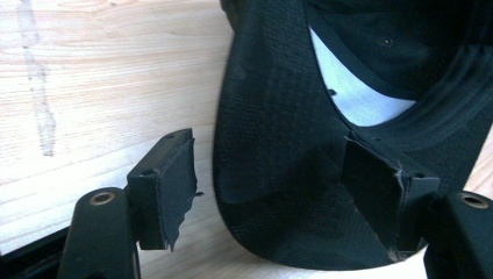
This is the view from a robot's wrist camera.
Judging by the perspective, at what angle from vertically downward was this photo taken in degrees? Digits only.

34

